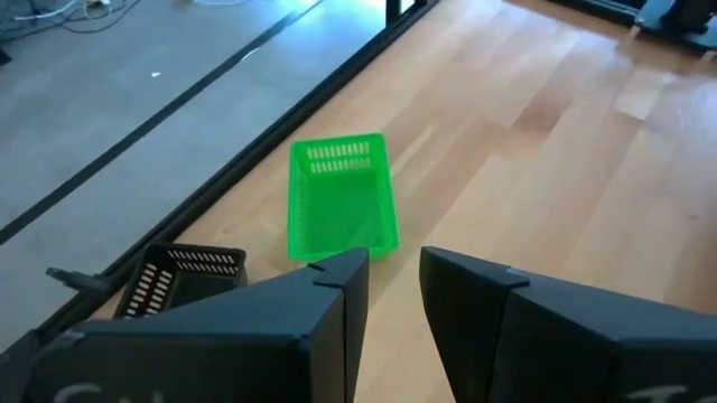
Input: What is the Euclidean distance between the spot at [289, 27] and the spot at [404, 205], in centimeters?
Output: 194.7
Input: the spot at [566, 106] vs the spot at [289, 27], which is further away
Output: spot at [289, 27]
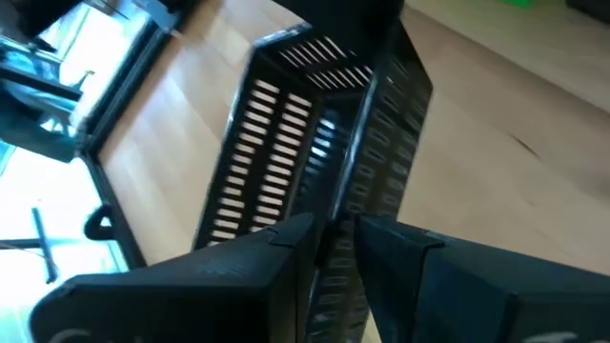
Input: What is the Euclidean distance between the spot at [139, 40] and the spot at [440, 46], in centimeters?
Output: 57.1
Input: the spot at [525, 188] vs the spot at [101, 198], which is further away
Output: spot at [101, 198]
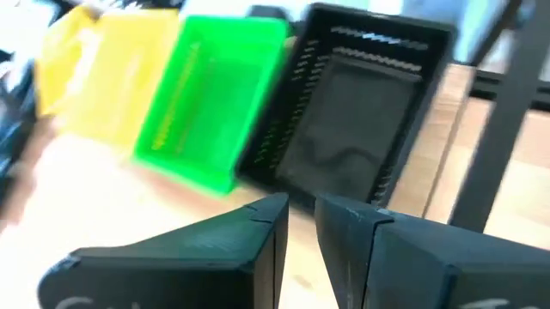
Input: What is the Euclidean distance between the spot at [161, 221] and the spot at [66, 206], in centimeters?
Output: 20.2
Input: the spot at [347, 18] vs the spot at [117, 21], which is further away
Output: spot at [117, 21]
